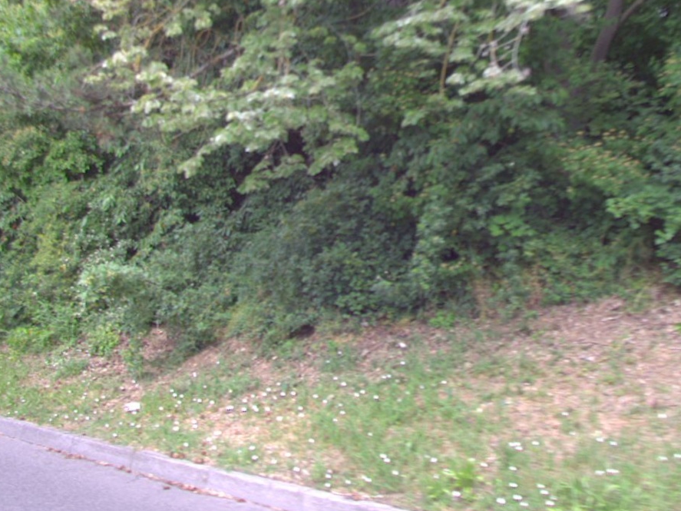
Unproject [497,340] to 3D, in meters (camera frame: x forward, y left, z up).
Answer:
(6.75, -1.39, -0.73)

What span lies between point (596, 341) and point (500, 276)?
5.39 feet

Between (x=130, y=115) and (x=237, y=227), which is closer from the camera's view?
(x=130, y=115)

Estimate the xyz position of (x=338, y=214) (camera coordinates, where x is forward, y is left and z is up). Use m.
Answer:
(8.32, 0.01, 0.43)

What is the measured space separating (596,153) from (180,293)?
534cm

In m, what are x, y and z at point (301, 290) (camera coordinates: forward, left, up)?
(8.14, 0.41, -0.36)

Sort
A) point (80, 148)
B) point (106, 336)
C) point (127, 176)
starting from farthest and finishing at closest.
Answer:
point (80, 148) → point (127, 176) → point (106, 336)

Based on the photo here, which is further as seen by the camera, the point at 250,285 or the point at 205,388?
the point at 250,285

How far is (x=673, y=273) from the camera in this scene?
677cm

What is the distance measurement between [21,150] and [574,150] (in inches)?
326

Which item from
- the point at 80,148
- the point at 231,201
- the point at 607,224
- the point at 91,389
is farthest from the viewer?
the point at 80,148

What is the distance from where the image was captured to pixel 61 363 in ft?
30.9

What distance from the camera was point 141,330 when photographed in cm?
1020

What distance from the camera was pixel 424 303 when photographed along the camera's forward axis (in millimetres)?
7696

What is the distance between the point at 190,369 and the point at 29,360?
3.78 m

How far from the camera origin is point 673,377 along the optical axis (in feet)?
17.5

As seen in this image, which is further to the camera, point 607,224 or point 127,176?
point 127,176

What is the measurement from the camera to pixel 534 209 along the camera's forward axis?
734 cm

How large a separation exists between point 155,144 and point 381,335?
469 centimetres

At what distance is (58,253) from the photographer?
11.0 m

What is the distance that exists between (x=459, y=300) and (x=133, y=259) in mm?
4865

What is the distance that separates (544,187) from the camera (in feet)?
24.0

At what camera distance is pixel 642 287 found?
22.0 feet
